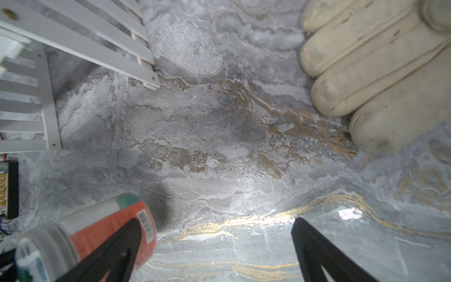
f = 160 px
If the end effector wanted to touch the cream glove seen at <376, 52>, how should it shift along each of its own axes (centimetres)? No need to be exact. Spell it out.
thirteen centimetres to the right; nine centimetres up; eight centimetres forward
